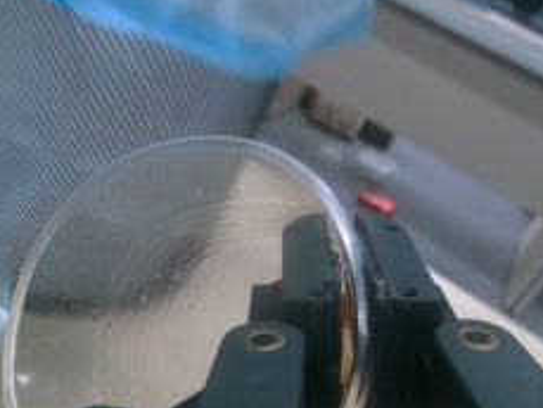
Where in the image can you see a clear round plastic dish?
(167, 292)

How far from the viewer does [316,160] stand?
6.394 ft

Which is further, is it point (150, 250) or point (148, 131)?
point (148, 131)

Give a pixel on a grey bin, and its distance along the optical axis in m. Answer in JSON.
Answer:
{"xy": [62, 103], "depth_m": 0.222}

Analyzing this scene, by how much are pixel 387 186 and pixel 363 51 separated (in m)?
0.60

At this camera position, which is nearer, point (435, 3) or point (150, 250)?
point (150, 250)

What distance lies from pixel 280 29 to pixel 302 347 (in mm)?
162

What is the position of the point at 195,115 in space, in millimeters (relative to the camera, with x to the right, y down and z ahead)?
(-35, -41, 243)

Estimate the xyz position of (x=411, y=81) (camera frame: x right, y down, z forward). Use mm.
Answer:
(413, -359, 1514)

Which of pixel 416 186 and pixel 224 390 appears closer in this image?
pixel 224 390

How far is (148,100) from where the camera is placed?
229 mm

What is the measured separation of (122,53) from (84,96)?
0.085 feet

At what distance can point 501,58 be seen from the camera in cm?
136.8

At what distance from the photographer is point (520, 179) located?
1.45m

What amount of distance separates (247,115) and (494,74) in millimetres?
1322

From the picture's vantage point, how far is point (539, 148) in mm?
1396

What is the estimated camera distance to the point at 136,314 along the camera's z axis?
6.32 inches

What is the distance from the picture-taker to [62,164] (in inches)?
9.42

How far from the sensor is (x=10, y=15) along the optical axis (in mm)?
201
